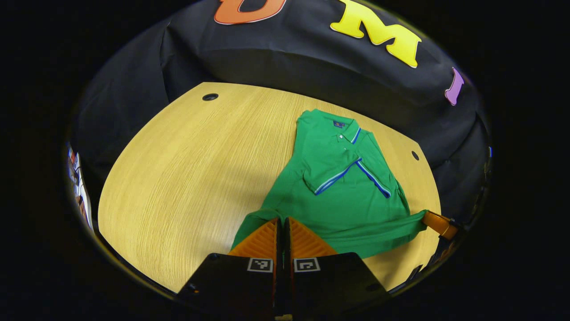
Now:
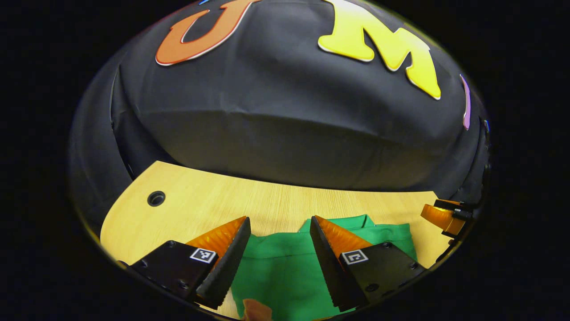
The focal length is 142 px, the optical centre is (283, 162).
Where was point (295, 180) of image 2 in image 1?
[308, 94]
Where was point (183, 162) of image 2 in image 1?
[228, 80]
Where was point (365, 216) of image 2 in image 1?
[351, 119]
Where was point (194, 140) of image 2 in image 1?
[245, 66]
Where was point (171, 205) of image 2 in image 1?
[225, 99]
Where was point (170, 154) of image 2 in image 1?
[217, 76]
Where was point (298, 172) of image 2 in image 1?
[311, 89]
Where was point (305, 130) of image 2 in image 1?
[317, 64]
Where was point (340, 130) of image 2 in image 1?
[337, 67]
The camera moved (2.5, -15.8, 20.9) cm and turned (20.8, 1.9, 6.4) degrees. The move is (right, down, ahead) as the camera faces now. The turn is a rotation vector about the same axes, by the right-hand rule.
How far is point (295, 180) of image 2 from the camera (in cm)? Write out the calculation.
Same point in image 1: (308, 94)
Lens distortion: too large to triangulate
Estimated depth ≈ 34.0 cm
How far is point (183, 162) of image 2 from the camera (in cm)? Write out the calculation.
Same point in image 1: (228, 80)
Lens distortion: too large to triangulate
Estimated depth ≈ 34.5 cm
